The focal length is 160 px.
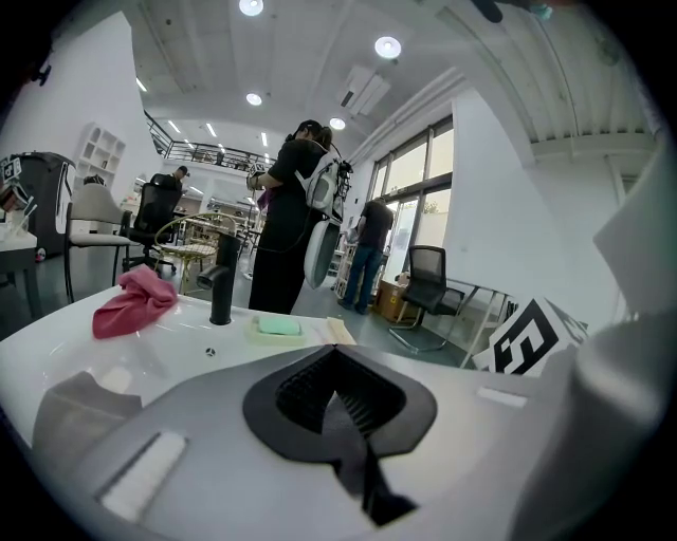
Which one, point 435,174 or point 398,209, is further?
point 398,209

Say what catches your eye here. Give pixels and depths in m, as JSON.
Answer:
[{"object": "person", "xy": [296, 212], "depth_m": 0.752}]

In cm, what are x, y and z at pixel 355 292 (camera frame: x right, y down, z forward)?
(31.2, 35.4, 212.4)

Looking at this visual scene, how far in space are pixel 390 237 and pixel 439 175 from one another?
1777 millimetres

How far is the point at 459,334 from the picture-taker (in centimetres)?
162.7

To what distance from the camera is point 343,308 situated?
2.116 metres

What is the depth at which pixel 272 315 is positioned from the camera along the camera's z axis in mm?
353

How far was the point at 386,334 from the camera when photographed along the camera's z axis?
159.2 cm

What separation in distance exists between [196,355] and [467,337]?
2425 millimetres

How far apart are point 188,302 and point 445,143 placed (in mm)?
4567

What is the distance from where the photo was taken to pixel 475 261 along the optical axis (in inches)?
66.07

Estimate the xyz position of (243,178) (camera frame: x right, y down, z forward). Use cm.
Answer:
(-308.0, -306.2, 469.9)

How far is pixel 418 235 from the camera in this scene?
3.104 m

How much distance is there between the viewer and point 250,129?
14.479ft

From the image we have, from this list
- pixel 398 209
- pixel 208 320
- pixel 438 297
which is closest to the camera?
pixel 208 320

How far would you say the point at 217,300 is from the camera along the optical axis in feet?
0.861

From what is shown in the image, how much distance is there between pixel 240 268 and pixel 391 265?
3207mm
